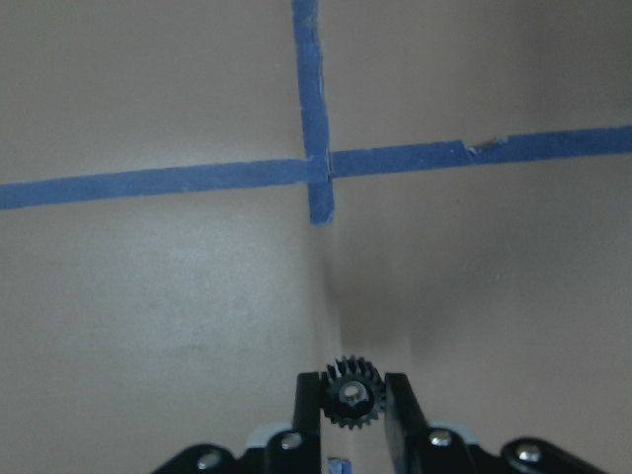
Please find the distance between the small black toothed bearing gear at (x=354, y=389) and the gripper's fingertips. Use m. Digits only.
0.013

